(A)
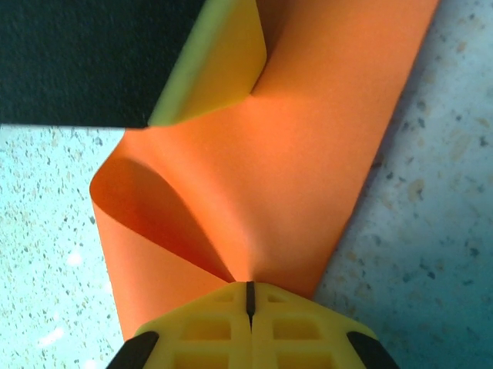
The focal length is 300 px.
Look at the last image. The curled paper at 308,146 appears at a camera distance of 82 mm.
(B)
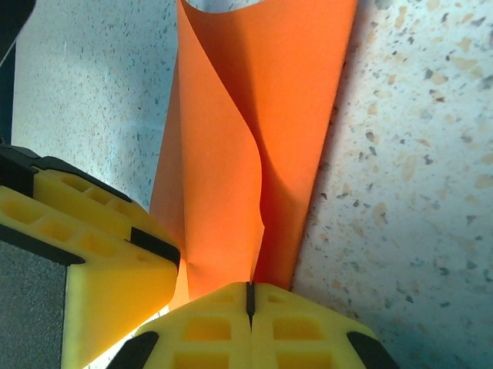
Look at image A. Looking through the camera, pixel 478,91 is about 65 mm away.
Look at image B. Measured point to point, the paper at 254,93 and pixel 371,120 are 39 mm apart.
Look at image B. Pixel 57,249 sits 79 mm from the camera.
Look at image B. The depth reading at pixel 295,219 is 89 mm.
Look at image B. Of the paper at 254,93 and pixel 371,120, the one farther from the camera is the paper at 254,93.
